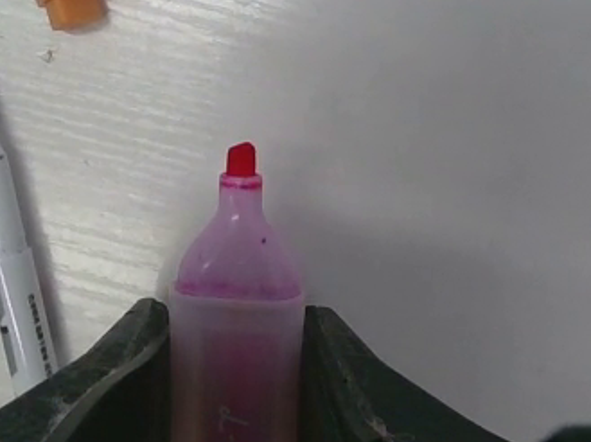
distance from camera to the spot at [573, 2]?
It's 13.7 cm away.
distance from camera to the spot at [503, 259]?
It's 14.9 cm away.
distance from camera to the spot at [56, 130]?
It's 14.3 cm away.
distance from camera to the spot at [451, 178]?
It's 14.5 cm away.
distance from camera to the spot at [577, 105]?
It's 14.1 cm away.
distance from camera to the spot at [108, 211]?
It's 14.7 cm away.
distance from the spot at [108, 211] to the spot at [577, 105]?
Roughly 9.7 cm in a straight line.
